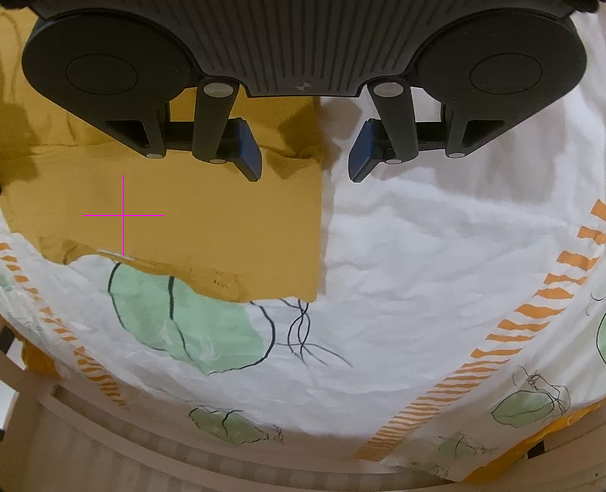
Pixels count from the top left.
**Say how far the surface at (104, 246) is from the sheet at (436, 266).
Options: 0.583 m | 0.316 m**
0.316 m

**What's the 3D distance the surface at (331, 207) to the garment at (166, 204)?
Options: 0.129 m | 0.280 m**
0.129 m

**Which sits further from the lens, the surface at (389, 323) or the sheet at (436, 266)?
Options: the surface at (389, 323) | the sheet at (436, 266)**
the surface at (389, 323)

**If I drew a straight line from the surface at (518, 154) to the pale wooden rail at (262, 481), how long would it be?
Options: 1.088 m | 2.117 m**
1.088 m

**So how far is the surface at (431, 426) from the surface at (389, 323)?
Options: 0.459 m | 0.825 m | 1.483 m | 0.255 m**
0.459 m

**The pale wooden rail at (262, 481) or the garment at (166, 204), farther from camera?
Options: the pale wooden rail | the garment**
the pale wooden rail

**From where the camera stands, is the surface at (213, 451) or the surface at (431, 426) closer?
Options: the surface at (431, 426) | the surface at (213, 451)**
the surface at (431, 426)

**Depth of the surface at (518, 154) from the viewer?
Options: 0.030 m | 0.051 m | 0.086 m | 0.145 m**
0.145 m

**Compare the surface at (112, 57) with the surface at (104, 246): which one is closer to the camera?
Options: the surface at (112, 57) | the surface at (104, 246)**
the surface at (112, 57)

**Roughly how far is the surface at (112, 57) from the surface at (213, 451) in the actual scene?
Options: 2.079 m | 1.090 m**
1.090 m

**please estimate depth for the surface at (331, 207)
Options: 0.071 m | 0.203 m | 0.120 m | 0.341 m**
0.203 m

